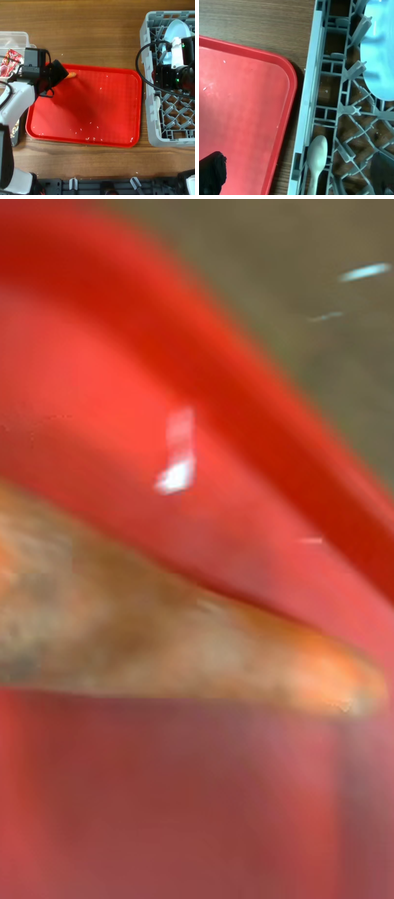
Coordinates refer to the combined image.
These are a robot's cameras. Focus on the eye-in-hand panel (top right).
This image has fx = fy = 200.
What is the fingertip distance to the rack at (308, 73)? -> about 13.4 cm
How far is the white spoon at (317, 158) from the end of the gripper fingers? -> about 18.6 cm
